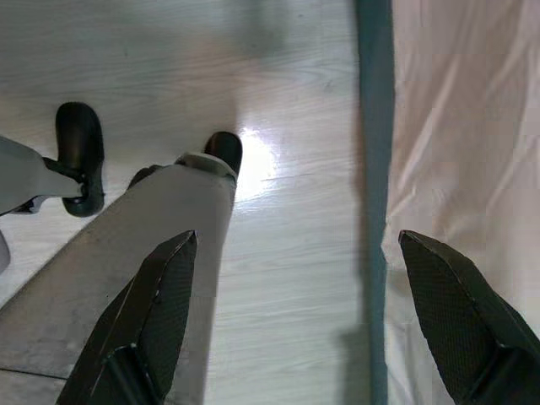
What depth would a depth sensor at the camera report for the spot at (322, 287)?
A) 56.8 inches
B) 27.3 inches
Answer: B
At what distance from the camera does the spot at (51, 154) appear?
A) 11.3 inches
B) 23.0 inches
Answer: B
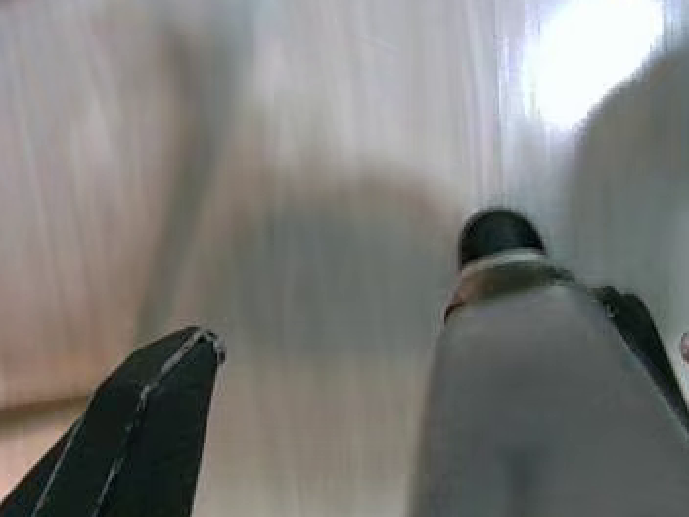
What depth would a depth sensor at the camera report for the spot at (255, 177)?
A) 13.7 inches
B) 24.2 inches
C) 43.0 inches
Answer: B
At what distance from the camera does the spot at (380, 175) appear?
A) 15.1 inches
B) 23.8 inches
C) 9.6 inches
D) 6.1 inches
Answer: B
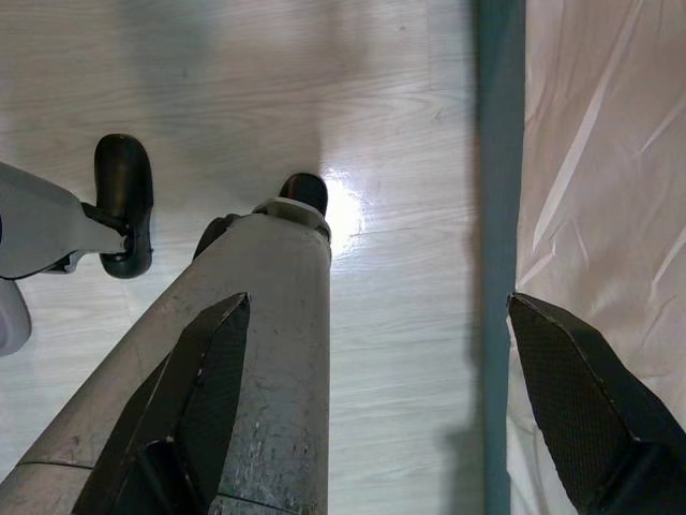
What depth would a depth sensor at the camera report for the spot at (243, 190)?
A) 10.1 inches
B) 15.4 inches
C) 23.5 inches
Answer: C
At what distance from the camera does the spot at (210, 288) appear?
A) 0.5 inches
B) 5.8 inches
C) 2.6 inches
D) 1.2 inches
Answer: B
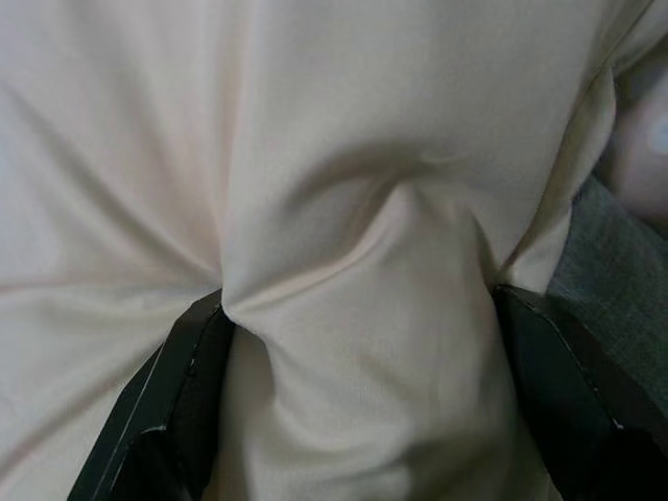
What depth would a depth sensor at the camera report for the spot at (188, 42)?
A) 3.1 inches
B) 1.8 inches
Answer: A
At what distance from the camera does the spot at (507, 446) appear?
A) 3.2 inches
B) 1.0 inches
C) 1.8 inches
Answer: A
